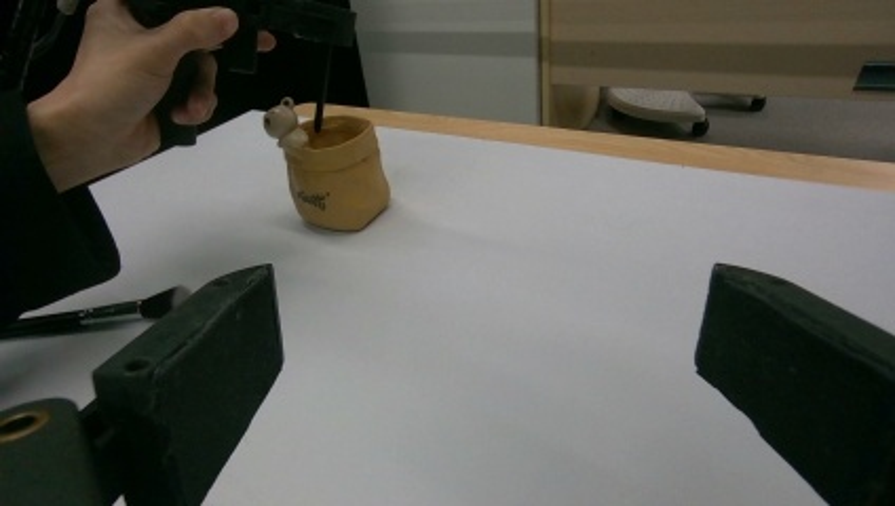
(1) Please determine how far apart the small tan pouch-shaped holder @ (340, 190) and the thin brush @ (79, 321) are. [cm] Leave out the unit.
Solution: 20.8
